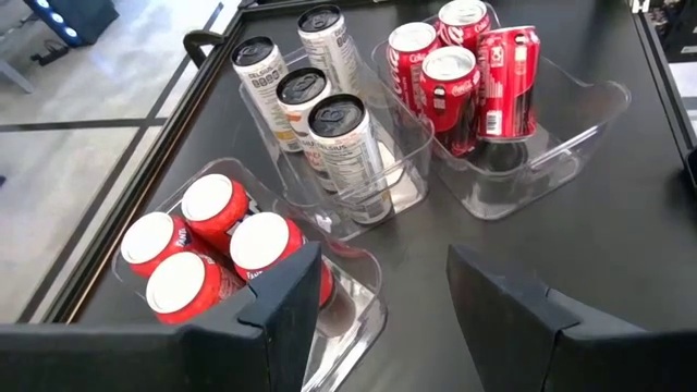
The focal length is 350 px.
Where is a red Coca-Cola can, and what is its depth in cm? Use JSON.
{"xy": [451, 70], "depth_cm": 36.5}
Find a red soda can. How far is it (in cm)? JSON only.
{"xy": [158, 237], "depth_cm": 33.2}
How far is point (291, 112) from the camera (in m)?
0.35
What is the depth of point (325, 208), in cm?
38.6
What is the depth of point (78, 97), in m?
2.54
